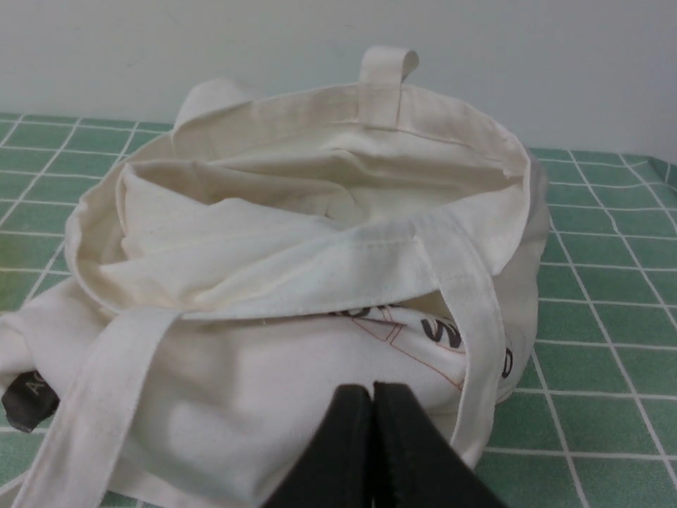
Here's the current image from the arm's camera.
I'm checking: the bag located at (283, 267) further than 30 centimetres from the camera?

Nope

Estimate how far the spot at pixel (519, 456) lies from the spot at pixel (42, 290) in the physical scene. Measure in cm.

The distance is about 30.3 centimetres.

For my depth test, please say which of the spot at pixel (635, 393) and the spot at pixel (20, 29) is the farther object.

That's the spot at pixel (20, 29).

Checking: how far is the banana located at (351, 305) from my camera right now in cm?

I don't see a banana.

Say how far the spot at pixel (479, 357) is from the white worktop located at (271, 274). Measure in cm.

I can't tell, because I don't see any white worktop.

